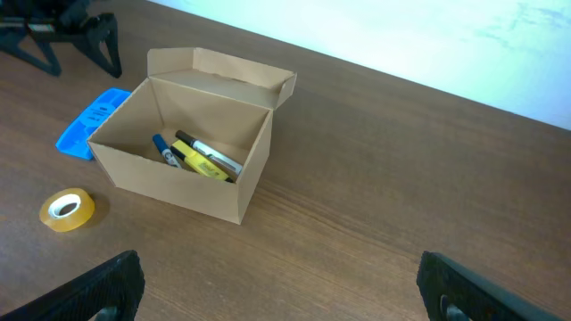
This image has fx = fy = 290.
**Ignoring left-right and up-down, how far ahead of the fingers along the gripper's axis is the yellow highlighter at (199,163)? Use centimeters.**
Estimated 32.3 cm.

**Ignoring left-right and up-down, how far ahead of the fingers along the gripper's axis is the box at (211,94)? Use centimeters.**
Estimated 33.9 cm.

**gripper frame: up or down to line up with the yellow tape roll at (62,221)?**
In the gripper's frame, pointing straight at the yellow tape roll at (62,221) requires the gripper to move down.

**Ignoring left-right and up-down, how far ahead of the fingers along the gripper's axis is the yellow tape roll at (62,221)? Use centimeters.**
Estimated 22.3 cm.

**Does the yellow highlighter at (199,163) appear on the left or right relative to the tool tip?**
I'm going with left.

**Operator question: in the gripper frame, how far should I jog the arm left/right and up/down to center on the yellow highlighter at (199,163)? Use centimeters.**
Move the gripper 12.9 cm to the left and 11.6 cm down.

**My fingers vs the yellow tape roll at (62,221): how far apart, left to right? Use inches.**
Around 11.0 in to the left.

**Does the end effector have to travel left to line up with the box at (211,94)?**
Yes

